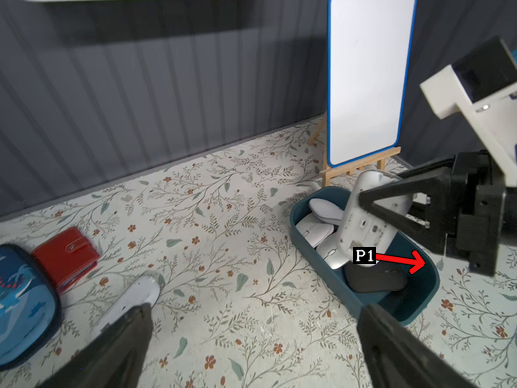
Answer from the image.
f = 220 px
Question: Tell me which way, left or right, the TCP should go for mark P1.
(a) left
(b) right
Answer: b

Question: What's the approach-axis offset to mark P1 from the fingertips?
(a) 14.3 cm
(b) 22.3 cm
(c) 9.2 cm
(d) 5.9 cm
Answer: b

